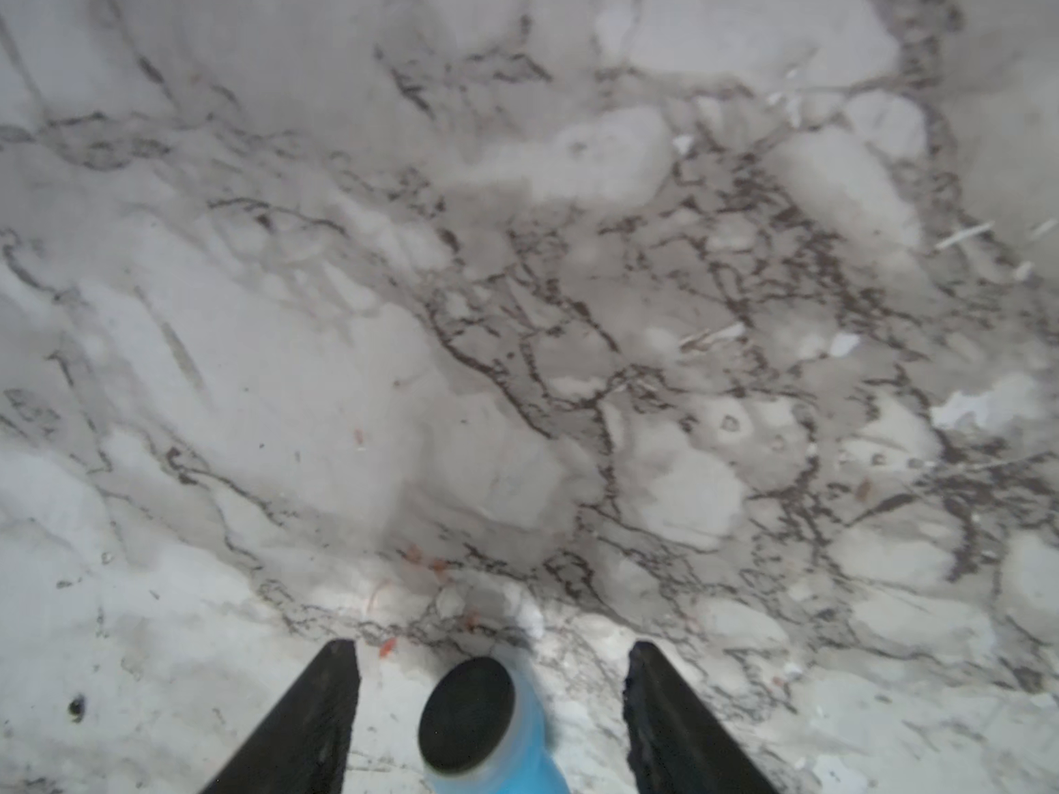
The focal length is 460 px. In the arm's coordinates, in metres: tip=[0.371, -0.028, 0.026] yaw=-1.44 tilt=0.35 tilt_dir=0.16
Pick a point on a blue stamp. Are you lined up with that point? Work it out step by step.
Blue stamp: at (485, 733)
Spot straight below the gripper: (485, 613)
Error right in the image ≈ 0.000 m
Error up in the image ≈ -0.015 m
Image right, in the arm's axes = (cos(yaw), sin(yaw)) = (cos(-1.44), sin(-1.44)) = (0.130, -0.991)
Image up, in the arm's axes = (-sin(yaw), cos(yaw)) = (0.991, 0.130)
Move = error right * image right + error up * image up = 0.000 * (0.130, -0.991) + (-0.015) * (0.991, 0.130) = (-0.015, -0.002) m
Target = tip + move = (0.371, -0.028) + (-0.015, -0.002) = (0.356, -0.030) m
Length of the move = sqrt((-0.015)^2 + (-0.002)^2) = 0.015 m
Lined up (within 0.02 m)? 0.015 < 0.02, so yes
